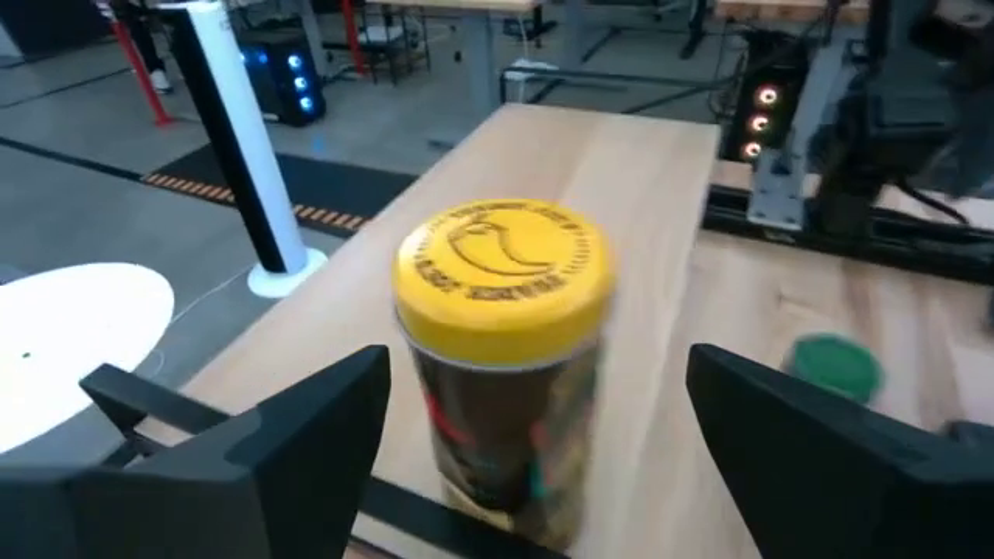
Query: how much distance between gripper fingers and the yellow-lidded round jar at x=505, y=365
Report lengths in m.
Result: About 0.013 m.
